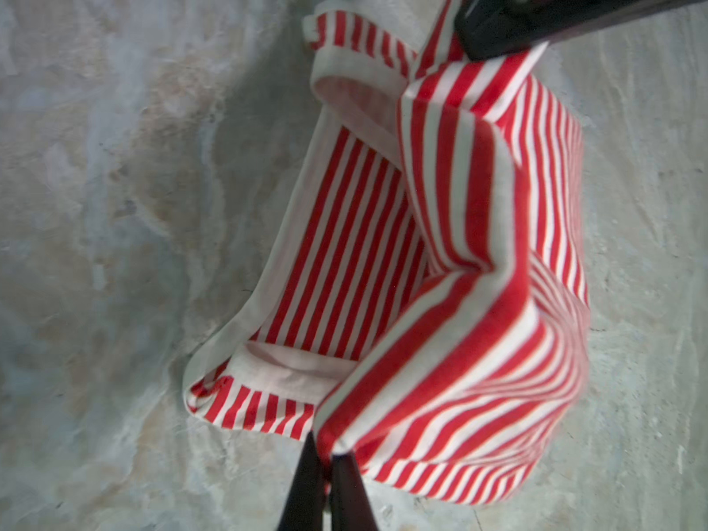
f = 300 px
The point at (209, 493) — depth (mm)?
136
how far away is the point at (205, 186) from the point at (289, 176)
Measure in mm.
42
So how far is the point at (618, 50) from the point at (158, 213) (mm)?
354
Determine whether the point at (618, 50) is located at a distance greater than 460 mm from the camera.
No
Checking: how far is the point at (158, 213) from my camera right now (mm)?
132
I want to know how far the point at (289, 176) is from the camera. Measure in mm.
156
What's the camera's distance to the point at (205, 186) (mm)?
140
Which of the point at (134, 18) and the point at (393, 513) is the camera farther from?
point at (393, 513)
